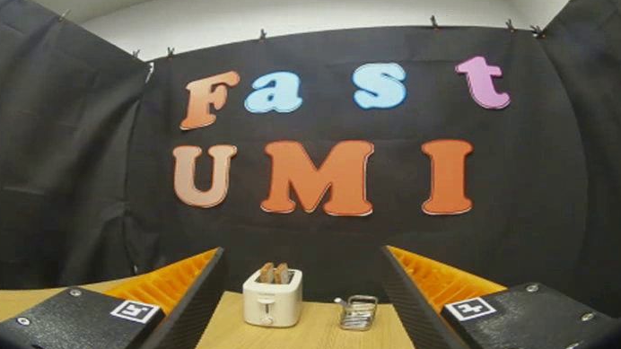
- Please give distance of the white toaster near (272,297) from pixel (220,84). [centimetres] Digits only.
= 94.2
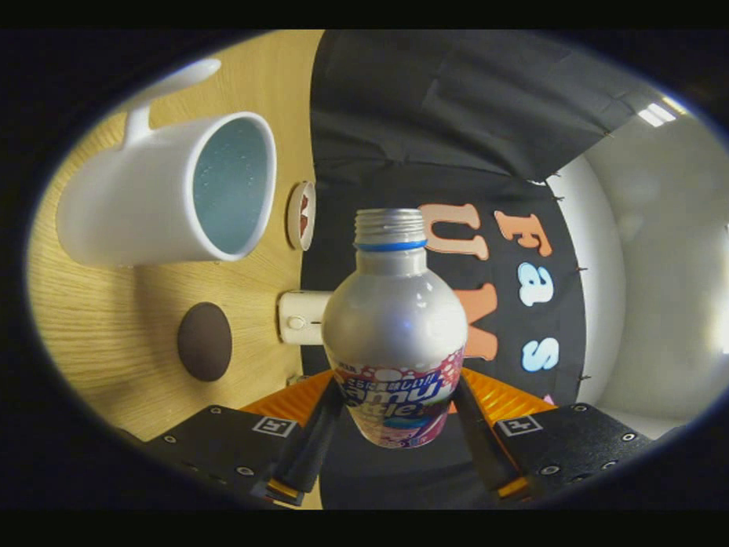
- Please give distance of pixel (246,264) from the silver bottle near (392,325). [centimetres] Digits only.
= 31.9
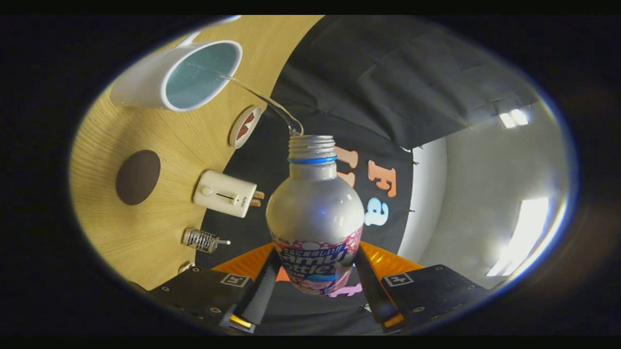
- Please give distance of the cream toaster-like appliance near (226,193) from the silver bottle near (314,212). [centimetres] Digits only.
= 43.7
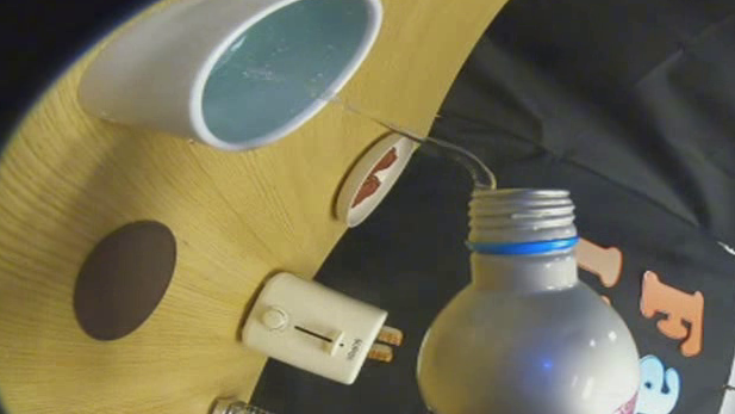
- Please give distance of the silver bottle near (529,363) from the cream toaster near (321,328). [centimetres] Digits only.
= 44.2
